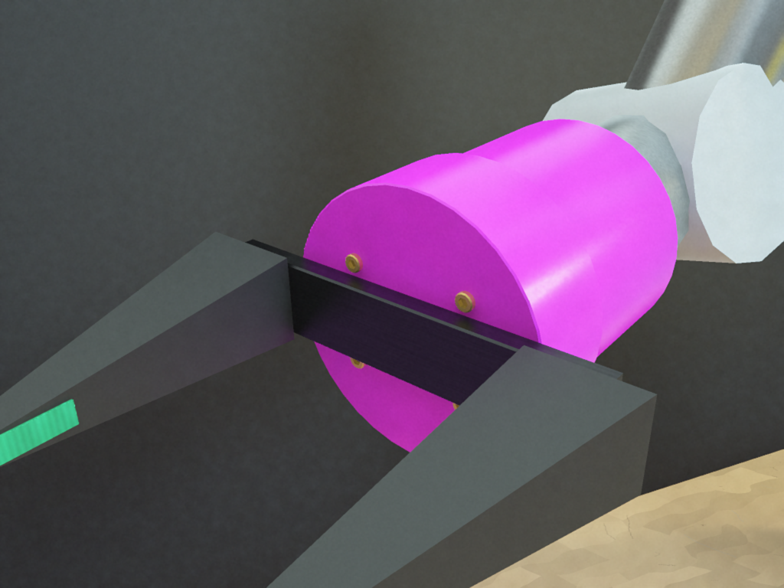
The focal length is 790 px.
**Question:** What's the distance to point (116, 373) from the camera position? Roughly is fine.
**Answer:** 18 centimetres

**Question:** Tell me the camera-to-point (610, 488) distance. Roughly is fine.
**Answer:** 15 centimetres

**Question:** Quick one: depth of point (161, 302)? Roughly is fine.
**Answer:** 19 centimetres

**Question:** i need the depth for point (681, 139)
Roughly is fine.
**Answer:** 26 centimetres

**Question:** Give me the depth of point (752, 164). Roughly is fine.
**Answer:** 27 centimetres

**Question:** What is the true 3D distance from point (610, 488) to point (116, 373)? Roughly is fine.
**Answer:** 11 centimetres

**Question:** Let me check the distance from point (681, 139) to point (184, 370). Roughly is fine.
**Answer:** 17 centimetres

